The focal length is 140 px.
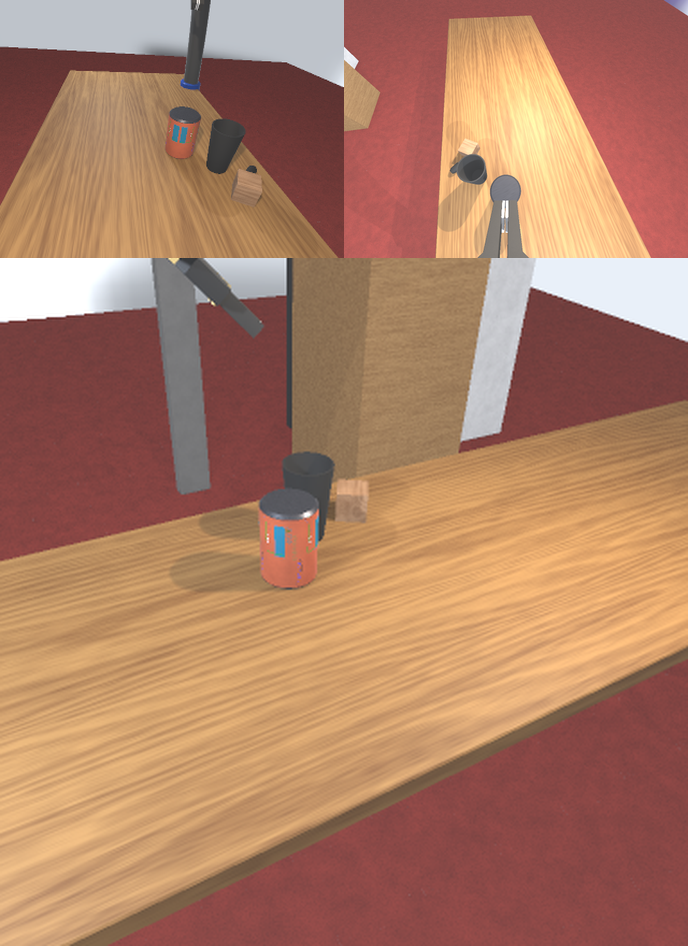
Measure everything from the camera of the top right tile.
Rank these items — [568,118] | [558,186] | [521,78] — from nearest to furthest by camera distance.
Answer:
1. [558,186]
2. [568,118]
3. [521,78]

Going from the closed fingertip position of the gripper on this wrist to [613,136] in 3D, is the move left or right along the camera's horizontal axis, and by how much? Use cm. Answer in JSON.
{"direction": "right", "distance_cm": 108.8}

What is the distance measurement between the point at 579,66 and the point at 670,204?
73.54 inches

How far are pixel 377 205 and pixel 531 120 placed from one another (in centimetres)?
146.8

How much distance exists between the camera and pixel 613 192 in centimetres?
44.9

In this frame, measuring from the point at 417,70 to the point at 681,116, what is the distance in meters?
3.427

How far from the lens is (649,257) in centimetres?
37.5

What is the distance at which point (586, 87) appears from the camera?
1919 mm

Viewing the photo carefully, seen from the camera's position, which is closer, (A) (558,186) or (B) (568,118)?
(A) (558,186)

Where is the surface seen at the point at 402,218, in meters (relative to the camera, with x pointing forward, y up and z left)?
(1.120, -0.702, 0.888)

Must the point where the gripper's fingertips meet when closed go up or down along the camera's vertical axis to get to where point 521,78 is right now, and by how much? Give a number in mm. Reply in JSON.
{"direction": "up", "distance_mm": 318}

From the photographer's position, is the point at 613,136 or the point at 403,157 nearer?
the point at 403,157

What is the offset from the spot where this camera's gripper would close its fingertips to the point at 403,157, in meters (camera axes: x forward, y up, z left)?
(1.212, -0.196, 1.055)

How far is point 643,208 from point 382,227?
6.982ft

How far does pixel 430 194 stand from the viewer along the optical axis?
121.1 centimetres

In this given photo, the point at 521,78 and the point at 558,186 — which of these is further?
the point at 521,78

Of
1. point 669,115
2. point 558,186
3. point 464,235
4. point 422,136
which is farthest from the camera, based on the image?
point 669,115

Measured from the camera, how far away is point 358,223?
1094 mm

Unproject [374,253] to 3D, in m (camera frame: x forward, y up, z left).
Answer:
(1.012, -0.886, 1.001)

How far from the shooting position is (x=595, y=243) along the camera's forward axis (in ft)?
1.259

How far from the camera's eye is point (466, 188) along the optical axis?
0.435 metres

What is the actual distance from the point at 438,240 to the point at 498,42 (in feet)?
2.964

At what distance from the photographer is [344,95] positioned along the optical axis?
4.237ft

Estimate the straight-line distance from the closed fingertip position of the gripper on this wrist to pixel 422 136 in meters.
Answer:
1.631

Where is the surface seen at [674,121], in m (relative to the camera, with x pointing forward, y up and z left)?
(1.711, 0.093, -1.904)

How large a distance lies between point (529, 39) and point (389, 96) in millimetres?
1801

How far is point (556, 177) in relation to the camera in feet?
1.520
